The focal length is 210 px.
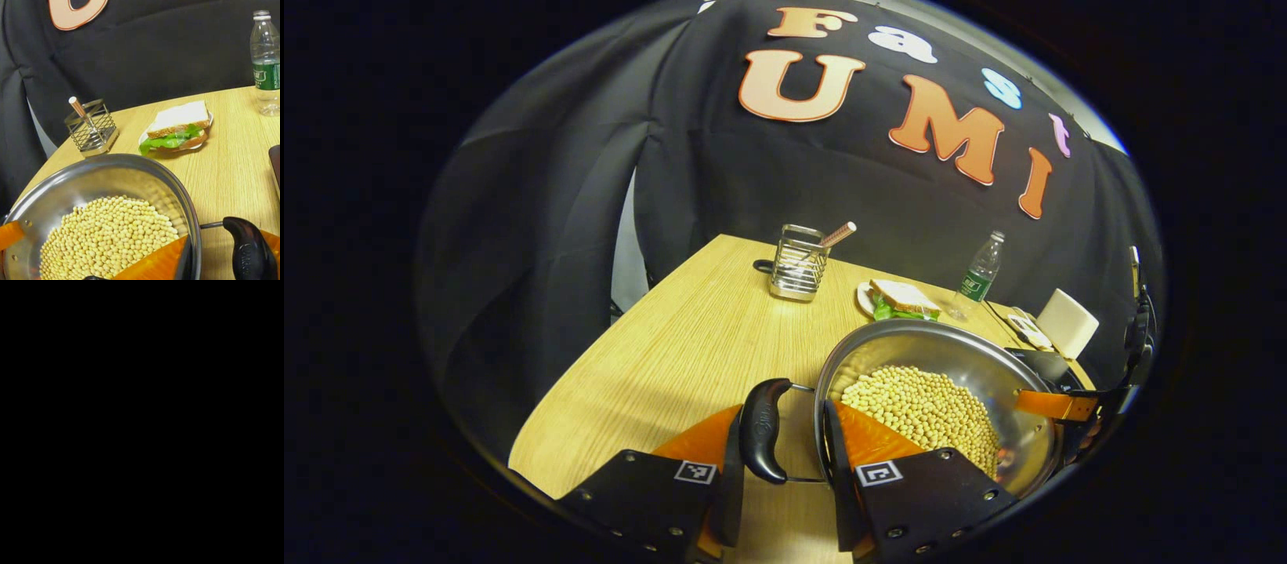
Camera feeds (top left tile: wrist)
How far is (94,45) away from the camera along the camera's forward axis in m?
0.65

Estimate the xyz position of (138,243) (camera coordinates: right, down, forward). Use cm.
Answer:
(-1.1, 12.6, 20.2)

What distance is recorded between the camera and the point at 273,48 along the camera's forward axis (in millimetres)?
277

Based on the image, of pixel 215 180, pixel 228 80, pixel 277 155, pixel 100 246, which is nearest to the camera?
pixel 277 155

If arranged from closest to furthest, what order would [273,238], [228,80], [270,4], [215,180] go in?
[273,238], [215,180], [270,4], [228,80]

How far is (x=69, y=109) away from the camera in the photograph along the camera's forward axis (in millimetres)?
891

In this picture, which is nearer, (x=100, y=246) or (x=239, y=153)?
(x=100, y=246)

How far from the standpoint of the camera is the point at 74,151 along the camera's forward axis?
1.796 feet

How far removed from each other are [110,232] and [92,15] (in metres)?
0.69

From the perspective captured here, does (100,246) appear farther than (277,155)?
Yes

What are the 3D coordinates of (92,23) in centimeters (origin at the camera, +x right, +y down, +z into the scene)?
(-21.0, -43.1, 59.4)

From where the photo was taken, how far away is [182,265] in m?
0.10

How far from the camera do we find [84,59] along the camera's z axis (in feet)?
2.28

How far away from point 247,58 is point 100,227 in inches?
23.78

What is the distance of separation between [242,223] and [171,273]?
0.219ft

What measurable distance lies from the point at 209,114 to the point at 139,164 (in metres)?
0.22

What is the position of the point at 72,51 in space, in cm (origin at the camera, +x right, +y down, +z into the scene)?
(-28.8, -35.9, 69.0)

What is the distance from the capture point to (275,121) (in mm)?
329

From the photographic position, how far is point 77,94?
0.82 m

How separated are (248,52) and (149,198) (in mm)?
544

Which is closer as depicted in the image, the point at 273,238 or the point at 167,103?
the point at 273,238

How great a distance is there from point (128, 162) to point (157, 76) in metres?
0.48

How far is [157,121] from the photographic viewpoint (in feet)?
1.37
